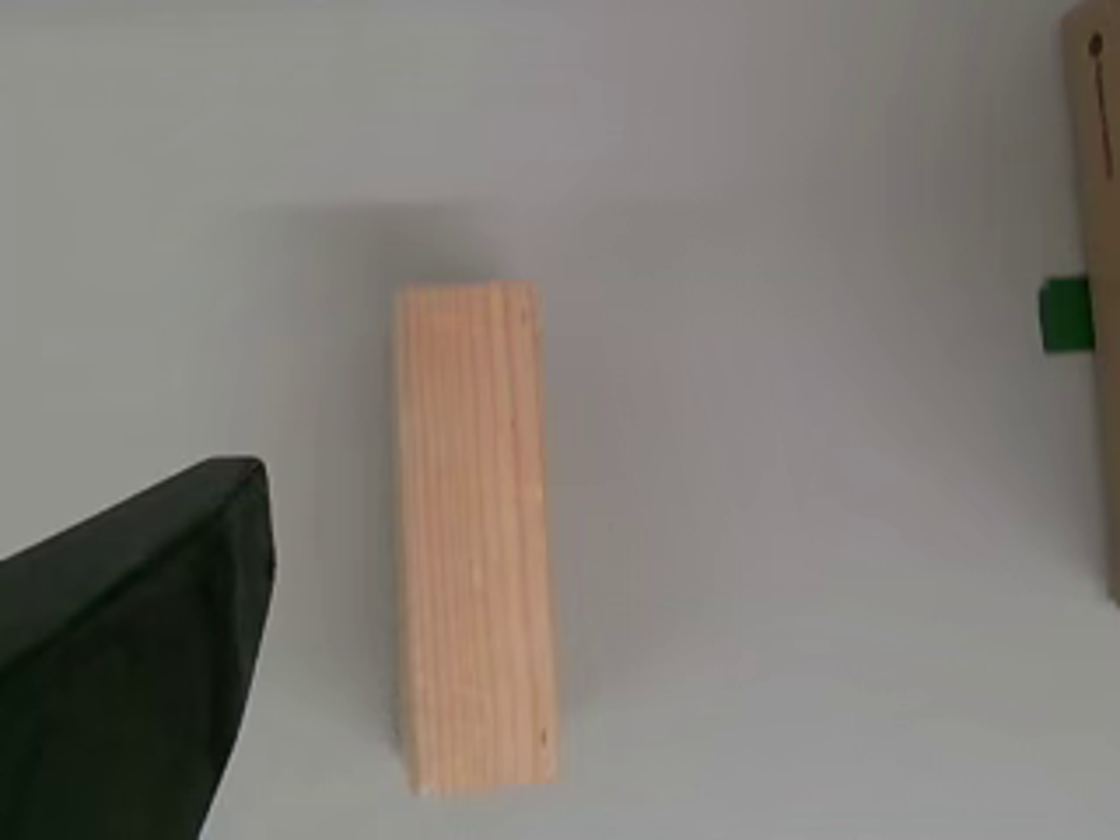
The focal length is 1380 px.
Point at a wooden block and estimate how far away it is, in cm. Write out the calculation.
Position in the image: (467, 341)
Edge pixels: (471, 289), (482, 789)
Span in pixels = sqrt((482 - 471)^2 + (789 - 289)^2) = 500 px
True span: about 12.2 cm
Depth = focal length * true span / span in pixels = 1380 * 12.2 / 500 = 33.7 cm
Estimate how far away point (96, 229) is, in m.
0.398
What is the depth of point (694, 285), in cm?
42.9
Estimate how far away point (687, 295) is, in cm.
42.8
